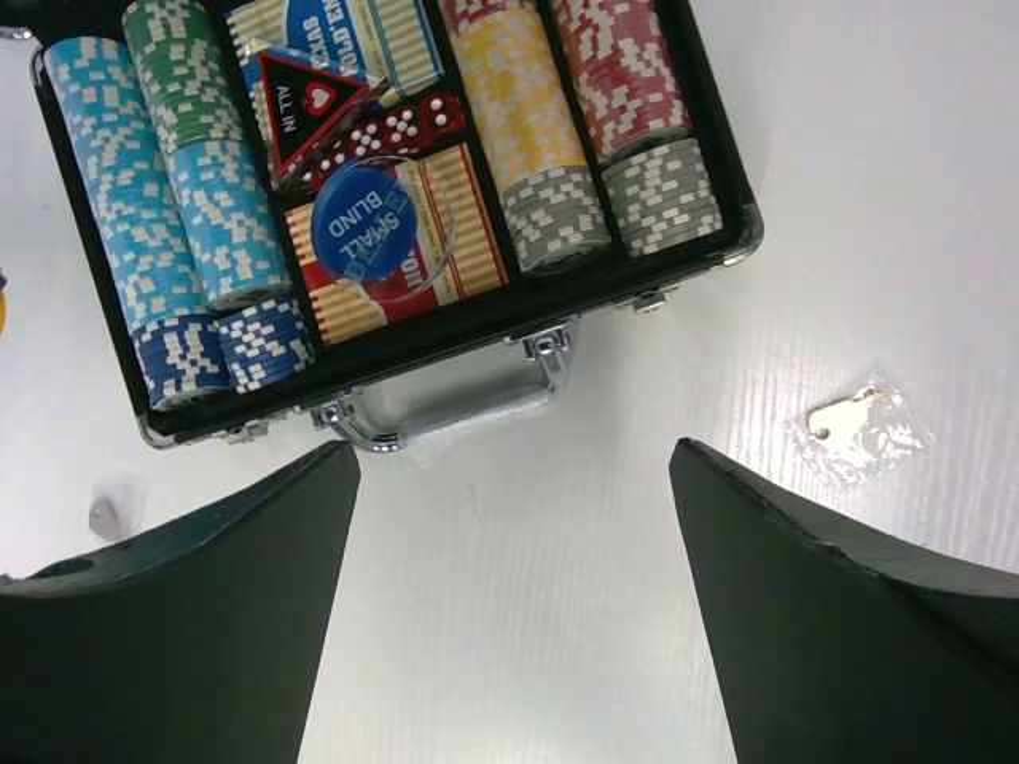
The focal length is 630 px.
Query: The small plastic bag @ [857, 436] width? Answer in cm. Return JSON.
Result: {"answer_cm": 4.8}
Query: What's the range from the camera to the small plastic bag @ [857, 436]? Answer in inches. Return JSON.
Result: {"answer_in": 10.7}
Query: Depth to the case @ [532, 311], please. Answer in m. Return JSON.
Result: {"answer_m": 0.260}
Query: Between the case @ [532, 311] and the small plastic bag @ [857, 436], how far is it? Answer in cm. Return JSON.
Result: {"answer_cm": 15.3}
